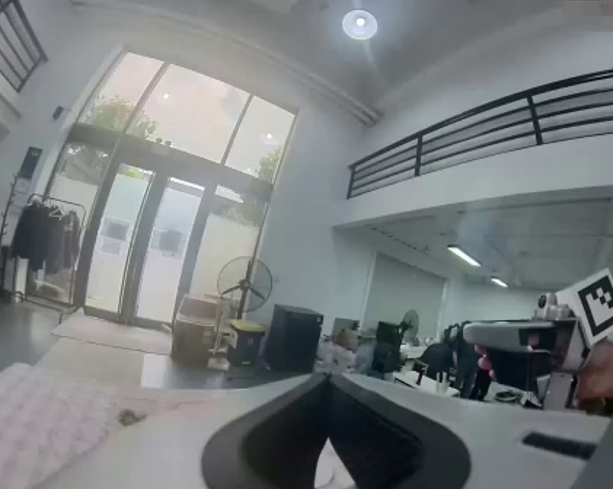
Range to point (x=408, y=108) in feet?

10.7

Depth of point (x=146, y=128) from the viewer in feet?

9.2

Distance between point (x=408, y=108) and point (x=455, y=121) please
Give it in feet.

4.2

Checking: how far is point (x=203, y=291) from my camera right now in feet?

10.4

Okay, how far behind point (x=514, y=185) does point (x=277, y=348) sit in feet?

4.5

